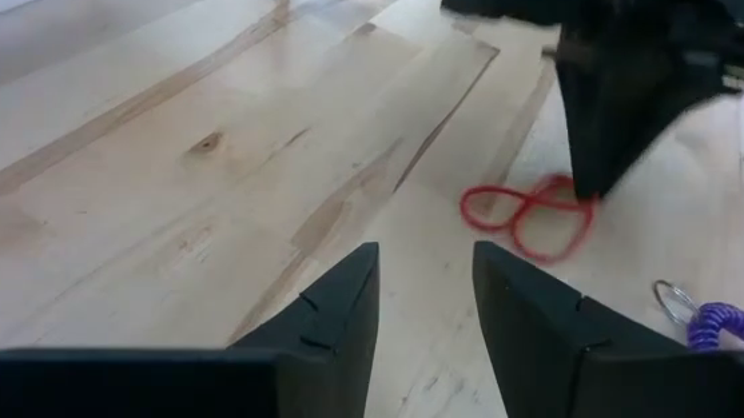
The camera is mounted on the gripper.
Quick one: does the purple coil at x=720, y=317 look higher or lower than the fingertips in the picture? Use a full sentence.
In the picture, the purple coil at x=720, y=317 appears lower than the fingertips.
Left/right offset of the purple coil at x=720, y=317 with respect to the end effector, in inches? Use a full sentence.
Taken left-right from the claw, the purple coil at x=720, y=317 is located 5.1 in right.
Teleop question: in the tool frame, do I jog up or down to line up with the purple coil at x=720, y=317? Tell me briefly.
The gripper should go down.
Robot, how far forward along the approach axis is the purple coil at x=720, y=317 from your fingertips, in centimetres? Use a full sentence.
In the pointing direction, the distance still to close between the jaws and the purple coil at x=720, y=317 is 5.6 cm.
